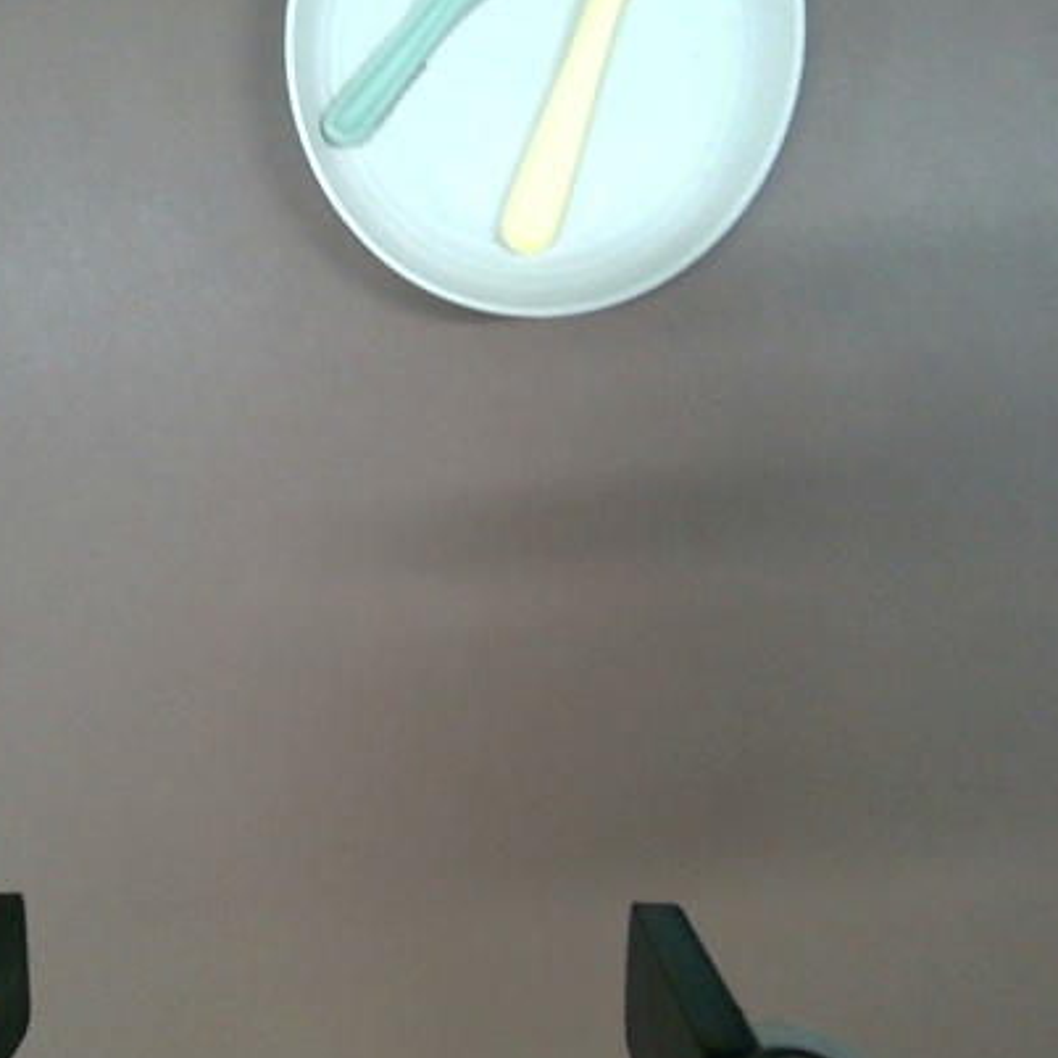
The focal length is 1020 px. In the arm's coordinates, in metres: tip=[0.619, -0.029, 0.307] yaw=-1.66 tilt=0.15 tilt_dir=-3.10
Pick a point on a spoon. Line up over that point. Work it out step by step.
Spoon: at (375, 82)
Spot straight below the gripper: (355, 552)
Gap right in the picture: about 0.014 m
Gap up in the picture: about 0.196 m
Picture right, in the arm's axes = (cos(yaw), sin(yaw)) = (cos(-1.66), sin(-1.66)) = (-0.089, -0.996)
Picture up, in the arm's axes = (-sin(yaw), cos(yaw)) = (0.996, -0.089)
Move = gap right * picture right + gap up * picture up = 0.014 * (-0.089, -0.996) + 0.196 * (0.996, -0.089) = (0.194, -0.031) m
Target = tip + move = (0.619, -0.029) + (0.194, -0.031) = (0.813, -0.060) m
Length of the move = sqrt(0.194^2 + (-0.031)^2) = 0.196 m
Lined up to begin with (within 0.02 m)? 0.196 >= 0.02, so no
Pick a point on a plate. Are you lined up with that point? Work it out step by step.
Plate: at (709, 56)
Spot straight below the gripper: (355, 552)
Gap right in the picture: about 0.150 m
Gap up in the picture: about 0.205 m
Picture right, in the arm's axes = (cos(yaw), sin(yaw)) = (cos(-1.66), sin(-1.66)) = (-0.089, -0.996)
Picture up, in the arm's axes = (-sin(yaw), cos(yaw)) = (0.996, -0.089)
Move = gap right * picture right + gap up * picture up = 0.150 * (-0.089, -0.996) + 0.205 * (0.996, -0.089) = (0.191, -0.168) m
Target = tip + move = (0.619, -0.029) + (0.191, -0.168) = (0.810, -0.197) m
Length of the move = sqrt(0.191^2 + (-0.168)^2) = 0.254 m
Lined up (within 0.02 m)? 0.254 >= 0.02, so no
